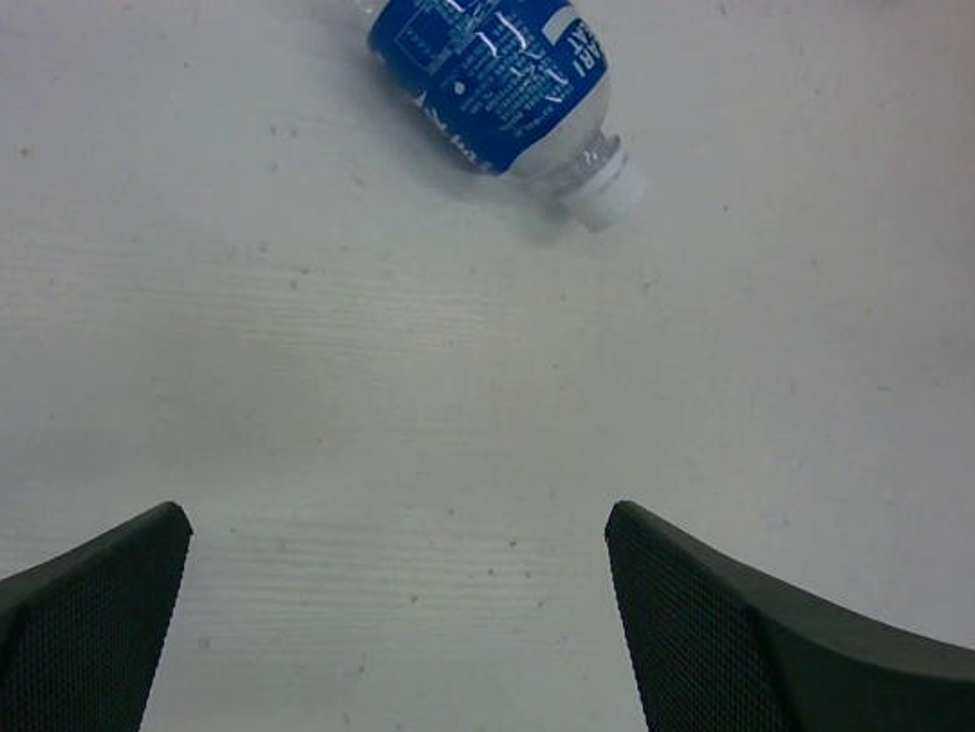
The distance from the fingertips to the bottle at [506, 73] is 18 centimeters.
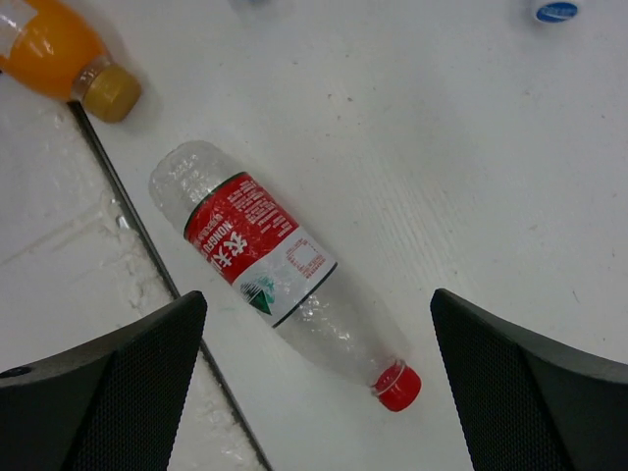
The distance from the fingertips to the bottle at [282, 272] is 9 centimeters.
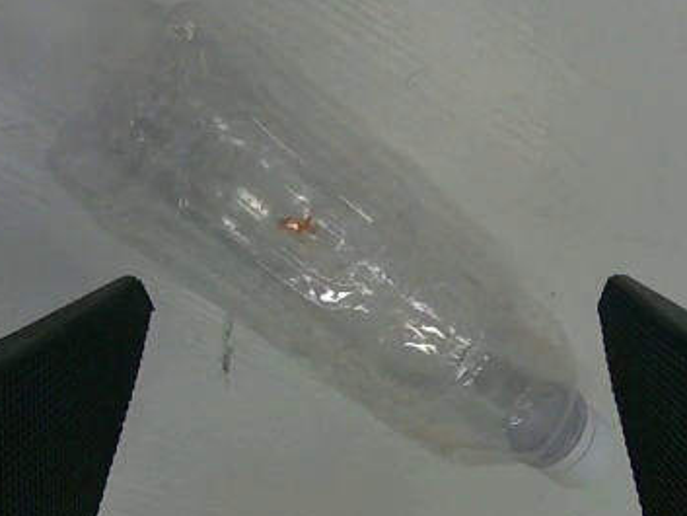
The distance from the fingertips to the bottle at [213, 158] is 11 centimeters.
